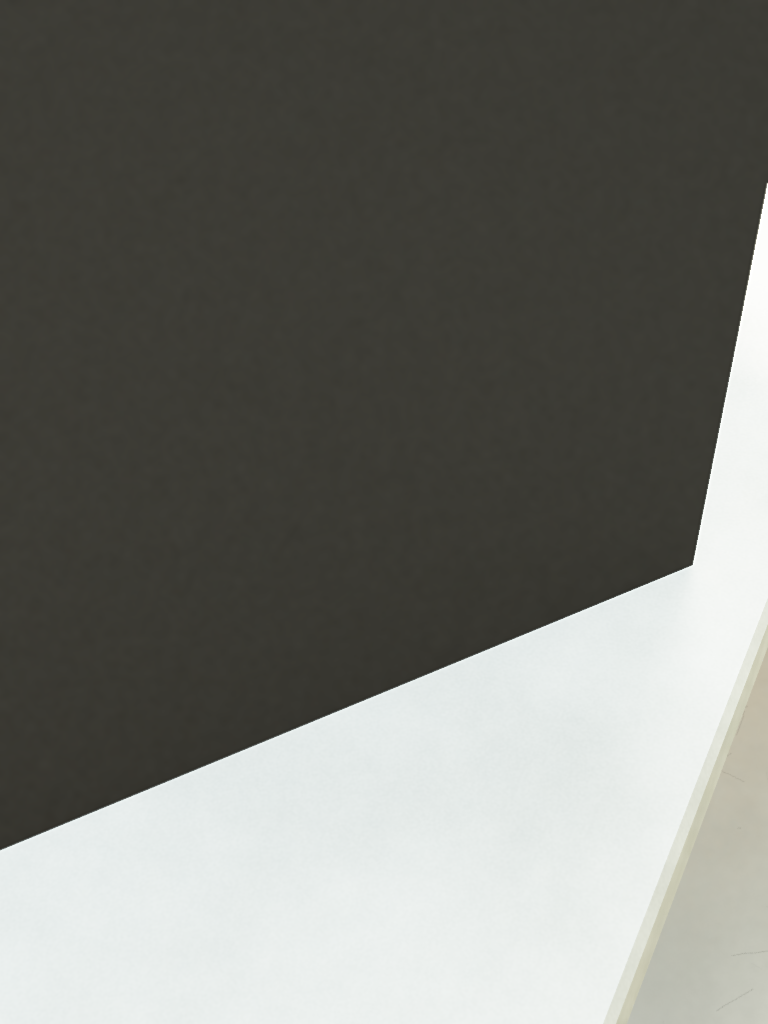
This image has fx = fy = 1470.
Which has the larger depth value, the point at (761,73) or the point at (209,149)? The point at (761,73)
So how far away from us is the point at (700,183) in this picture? 273 mm
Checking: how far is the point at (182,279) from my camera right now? 231 mm
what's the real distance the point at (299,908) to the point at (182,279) 126 mm
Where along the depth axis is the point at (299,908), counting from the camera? 285 mm
